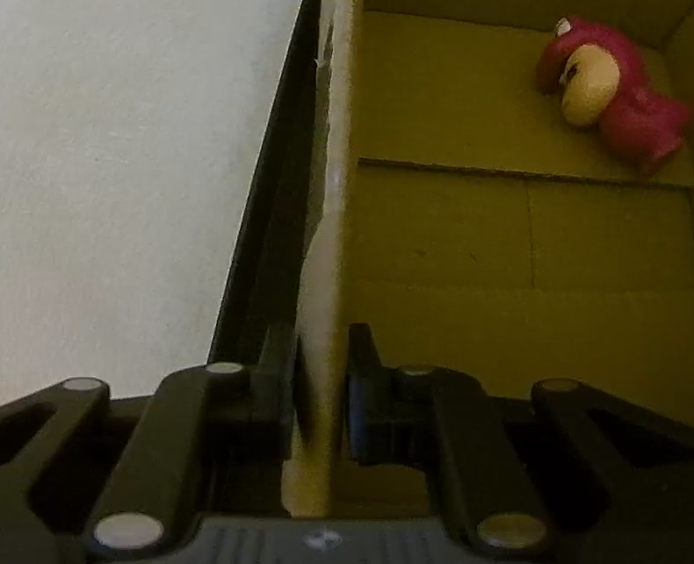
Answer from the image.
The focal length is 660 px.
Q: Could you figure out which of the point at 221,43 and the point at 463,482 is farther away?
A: the point at 221,43
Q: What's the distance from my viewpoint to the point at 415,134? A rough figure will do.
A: 21cm
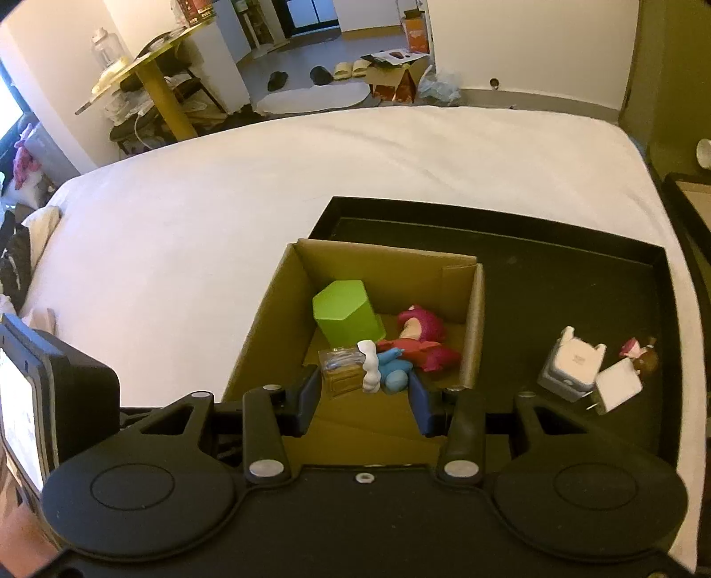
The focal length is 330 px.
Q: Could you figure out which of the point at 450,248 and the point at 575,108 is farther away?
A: the point at 575,108
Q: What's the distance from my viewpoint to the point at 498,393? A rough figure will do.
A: 25cm
